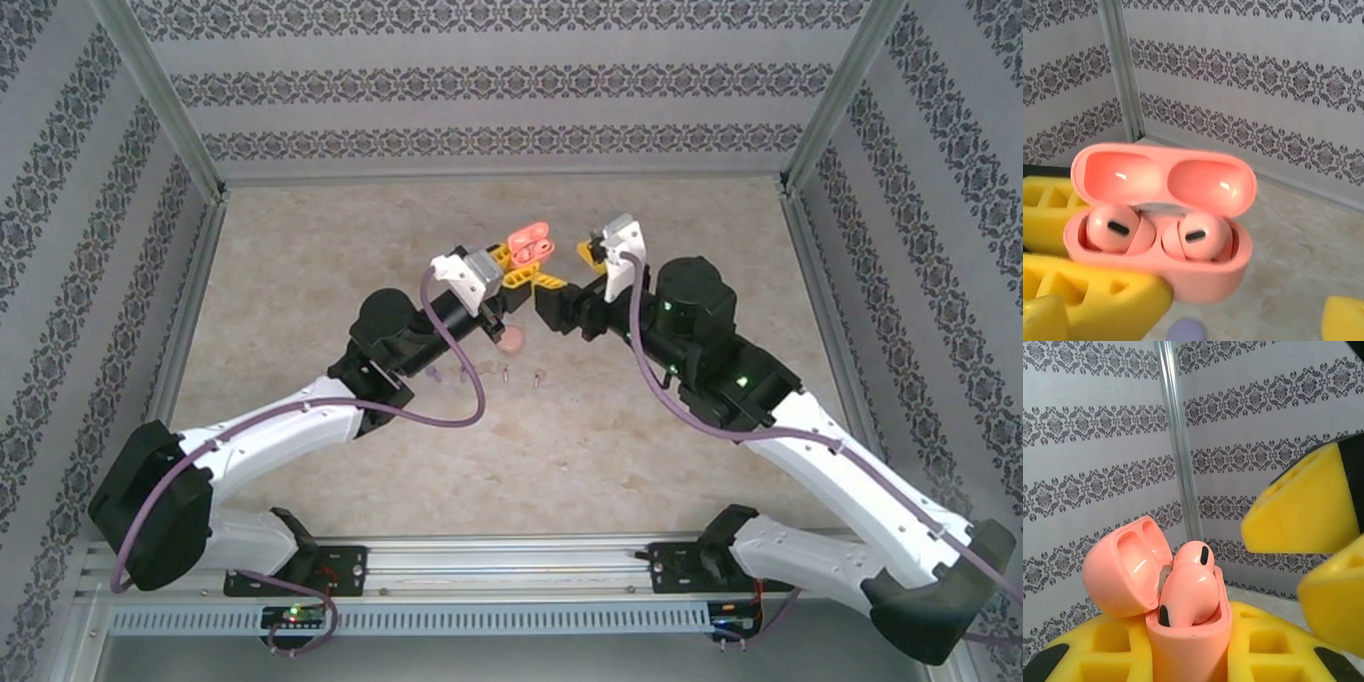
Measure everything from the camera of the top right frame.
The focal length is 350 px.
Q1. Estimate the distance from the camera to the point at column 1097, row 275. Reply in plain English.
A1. About 10.6 cm from the camera.

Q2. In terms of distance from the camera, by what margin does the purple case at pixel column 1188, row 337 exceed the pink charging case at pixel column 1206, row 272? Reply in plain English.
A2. Depth difference is 32.9 cm.

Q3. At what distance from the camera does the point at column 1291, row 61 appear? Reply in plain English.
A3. I'd say 60.0 cm.

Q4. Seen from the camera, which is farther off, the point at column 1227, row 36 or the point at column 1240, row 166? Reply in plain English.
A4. the point at column 1227, row 36

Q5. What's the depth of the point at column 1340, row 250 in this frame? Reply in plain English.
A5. Estimated at 55.2 cm.

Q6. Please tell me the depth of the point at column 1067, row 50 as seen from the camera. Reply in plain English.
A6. Around 76.4 cm.

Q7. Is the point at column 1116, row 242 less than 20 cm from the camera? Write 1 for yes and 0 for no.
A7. 1

